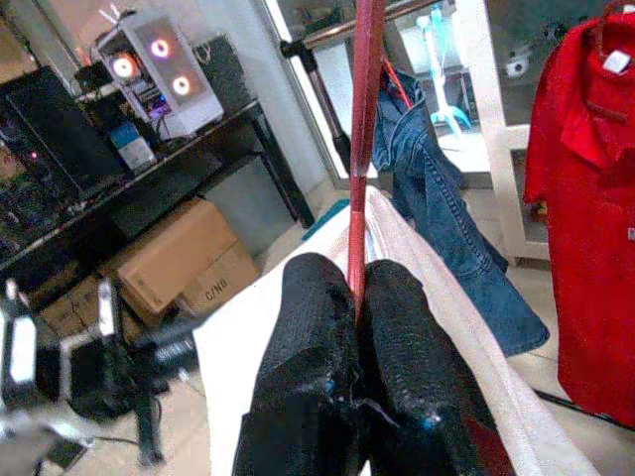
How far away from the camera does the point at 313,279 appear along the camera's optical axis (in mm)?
80

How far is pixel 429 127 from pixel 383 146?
0.11 meters

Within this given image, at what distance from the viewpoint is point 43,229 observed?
1229 mm

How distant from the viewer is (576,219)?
0.53m

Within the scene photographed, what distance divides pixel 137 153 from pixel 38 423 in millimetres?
1319

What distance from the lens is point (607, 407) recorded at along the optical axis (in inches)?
24.38

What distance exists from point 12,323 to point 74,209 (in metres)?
1.23

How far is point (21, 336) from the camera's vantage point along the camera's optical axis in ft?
0.66

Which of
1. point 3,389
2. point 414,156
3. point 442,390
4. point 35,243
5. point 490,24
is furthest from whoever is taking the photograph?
point 35,243

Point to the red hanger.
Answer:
[363,130]

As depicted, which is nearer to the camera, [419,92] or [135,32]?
[419,92]

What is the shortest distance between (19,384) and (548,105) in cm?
60.0

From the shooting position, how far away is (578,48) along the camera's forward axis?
1.427ft

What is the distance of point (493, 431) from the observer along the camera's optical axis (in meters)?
0.06

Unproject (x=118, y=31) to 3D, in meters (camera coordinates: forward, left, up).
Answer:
(1.248, 0.621, 0.630)

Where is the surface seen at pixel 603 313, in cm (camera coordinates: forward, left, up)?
(54.1, -39.4, -11.3)

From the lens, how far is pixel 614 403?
602mm

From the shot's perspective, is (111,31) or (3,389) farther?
(111,31)
